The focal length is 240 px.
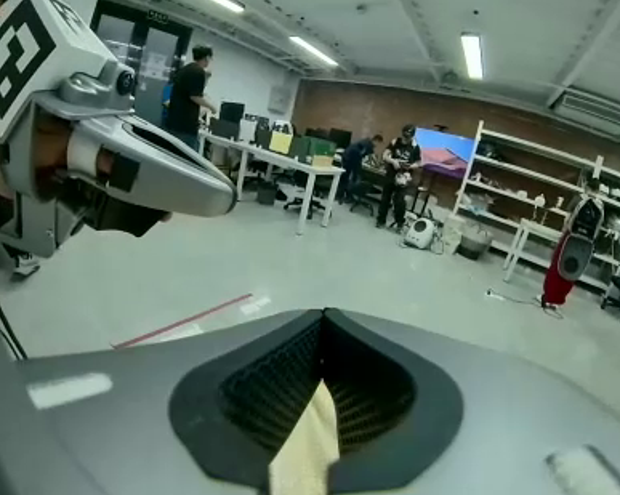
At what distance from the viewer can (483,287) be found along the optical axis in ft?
7.662

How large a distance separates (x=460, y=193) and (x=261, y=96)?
4.749 m

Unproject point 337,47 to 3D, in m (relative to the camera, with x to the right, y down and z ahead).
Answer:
(0.473, -3.727, 3.532)

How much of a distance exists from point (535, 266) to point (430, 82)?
12.811 ft

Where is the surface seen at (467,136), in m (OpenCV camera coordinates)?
(2.868, -1.901, 3.547)

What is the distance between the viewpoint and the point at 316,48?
3.173 m

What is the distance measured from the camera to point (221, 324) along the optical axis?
139.3cm

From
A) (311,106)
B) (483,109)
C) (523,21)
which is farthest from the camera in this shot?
(311,106)

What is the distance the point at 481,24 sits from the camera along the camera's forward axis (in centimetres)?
160.5

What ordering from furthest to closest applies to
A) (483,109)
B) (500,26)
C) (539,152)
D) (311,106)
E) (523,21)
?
1. (311,106)
2. (483,109)
3. (539,152)
4. (500,26)
5. (523,21)

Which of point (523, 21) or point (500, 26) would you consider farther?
point (500, 26)

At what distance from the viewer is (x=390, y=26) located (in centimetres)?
232.7

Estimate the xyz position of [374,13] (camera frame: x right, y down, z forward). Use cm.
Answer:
(80.3, -296.1, 212.2)

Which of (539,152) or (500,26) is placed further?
(539,152)

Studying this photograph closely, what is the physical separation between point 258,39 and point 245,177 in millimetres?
2881

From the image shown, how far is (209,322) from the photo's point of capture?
4.515 feet

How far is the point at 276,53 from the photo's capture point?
408.5 cm

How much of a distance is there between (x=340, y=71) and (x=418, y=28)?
9.726ft

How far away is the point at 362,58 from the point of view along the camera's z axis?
3758mm

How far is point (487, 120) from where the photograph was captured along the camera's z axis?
10.671 feet

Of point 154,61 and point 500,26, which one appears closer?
point 500,26

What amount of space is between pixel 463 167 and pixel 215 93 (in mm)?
5005

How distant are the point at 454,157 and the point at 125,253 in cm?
457.2
